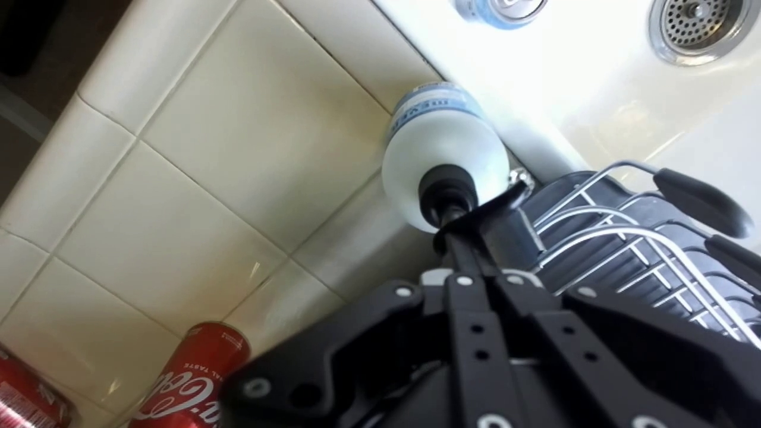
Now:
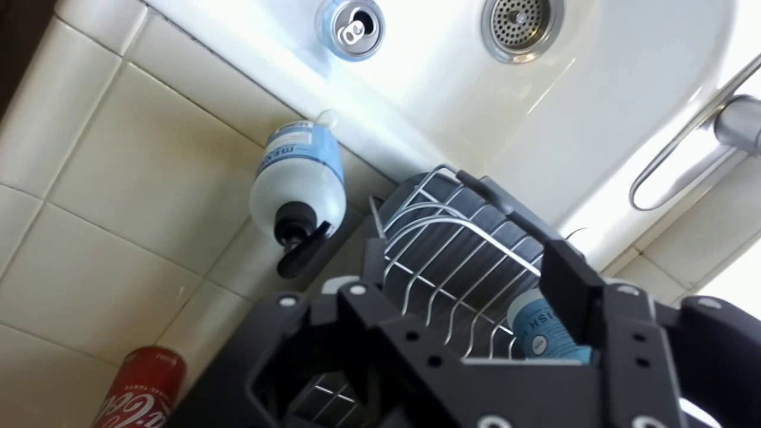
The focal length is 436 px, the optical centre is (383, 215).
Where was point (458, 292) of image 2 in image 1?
hidden
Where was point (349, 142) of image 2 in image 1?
[495, 121]
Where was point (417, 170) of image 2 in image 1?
[570, 169]
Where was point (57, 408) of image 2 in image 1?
[109, 371]
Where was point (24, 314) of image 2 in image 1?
[95, 262]
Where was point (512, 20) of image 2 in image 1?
[688, 14]
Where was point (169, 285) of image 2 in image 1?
[249, 257]
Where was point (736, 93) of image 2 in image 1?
out of view
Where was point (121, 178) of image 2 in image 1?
[223, 123]
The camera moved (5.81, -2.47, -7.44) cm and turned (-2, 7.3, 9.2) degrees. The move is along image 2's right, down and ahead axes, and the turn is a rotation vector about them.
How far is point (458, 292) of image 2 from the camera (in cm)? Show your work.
In image 1: hidden, so can't triangulate
Depth: about 45.1 cm
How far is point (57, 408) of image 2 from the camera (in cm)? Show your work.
In image 1: (109, 371)
Lens distortion: small
Corrected for the turn = (109, 371) rotated by (2, -7.3, -9.2) degrees = (60, 417)
Disparity in y = 417 - 408 = 9 px, too small to triangulate
Depth: about 49.6 cm
